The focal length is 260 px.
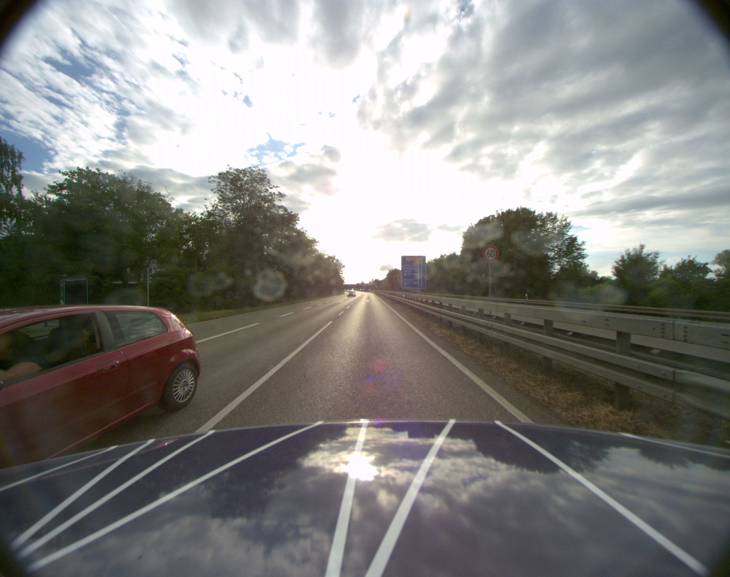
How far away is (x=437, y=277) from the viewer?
66.2 metres

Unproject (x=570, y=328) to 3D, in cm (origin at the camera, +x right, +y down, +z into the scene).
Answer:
(291, 52, 365)

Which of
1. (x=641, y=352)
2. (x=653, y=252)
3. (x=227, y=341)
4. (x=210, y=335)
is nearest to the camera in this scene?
(x=641, y=352)

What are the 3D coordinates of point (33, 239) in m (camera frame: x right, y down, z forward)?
(-28.66, -4.51, 22.09)

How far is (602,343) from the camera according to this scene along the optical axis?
312 centimetres

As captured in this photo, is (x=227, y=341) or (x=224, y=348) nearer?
(x=224, y=348)

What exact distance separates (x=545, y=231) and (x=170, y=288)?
34251 millimetres

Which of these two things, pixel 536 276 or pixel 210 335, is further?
pixel 536 276

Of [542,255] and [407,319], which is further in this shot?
[542,255]

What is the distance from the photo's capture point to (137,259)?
3300 centimetres

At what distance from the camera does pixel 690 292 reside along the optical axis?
22.2 meters

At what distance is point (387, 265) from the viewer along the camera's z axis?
25.8m

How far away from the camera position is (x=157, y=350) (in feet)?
10.5

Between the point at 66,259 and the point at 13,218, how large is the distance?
4740mm

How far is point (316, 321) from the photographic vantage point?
13516 mm

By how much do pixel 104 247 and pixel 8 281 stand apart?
22.1 feet

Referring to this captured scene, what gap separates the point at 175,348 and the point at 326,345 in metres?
4.56

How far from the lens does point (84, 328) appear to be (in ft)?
8.32

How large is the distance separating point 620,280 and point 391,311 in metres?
29.4

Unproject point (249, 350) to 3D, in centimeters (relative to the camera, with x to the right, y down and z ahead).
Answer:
(-335, 171, 735)

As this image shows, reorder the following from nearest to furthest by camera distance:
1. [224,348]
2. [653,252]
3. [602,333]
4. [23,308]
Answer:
1. [602,333]
2. [224,348]
3. [23,308]
4. [653,252]

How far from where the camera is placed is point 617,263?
28.9 meters

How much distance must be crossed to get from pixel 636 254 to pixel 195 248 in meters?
70.2
